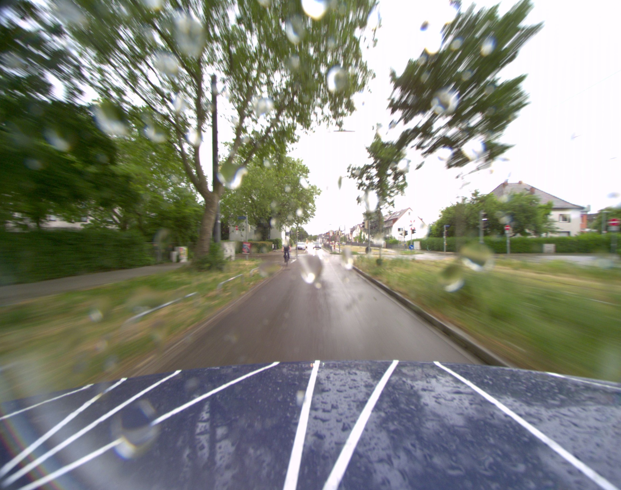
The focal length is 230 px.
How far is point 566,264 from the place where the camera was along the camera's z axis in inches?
450

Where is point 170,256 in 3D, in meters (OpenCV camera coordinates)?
(-8.87, 0.73, 15.05)

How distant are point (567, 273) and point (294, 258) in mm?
18379

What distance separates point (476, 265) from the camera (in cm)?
1386

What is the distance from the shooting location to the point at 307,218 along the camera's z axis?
3897 centimetres

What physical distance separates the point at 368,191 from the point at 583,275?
31.8 ft

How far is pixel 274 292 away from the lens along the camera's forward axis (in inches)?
323

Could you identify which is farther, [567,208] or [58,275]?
[567,208]

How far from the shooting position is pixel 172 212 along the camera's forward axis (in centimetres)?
1607

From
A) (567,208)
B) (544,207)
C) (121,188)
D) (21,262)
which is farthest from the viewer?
(567,208)

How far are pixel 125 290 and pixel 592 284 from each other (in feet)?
51.7

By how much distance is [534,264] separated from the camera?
42.6 feet

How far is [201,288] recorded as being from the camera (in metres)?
8.11

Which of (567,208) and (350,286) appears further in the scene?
(567,208)

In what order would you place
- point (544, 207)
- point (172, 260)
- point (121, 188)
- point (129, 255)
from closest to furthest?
point (121, 188)
point (129, 255)
point (172, 260)
point (544, 207)

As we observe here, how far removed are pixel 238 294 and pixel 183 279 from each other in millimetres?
3761

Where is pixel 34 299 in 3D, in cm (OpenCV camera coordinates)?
(-715, 141, 626)

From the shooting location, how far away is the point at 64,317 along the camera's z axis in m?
4.90

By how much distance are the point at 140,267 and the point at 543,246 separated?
124 ft

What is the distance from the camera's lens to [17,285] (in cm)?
751

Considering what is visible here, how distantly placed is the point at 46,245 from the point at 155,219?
7678 millimetres

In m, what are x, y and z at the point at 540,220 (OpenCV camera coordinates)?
(27.26, -2.89, 26.56)
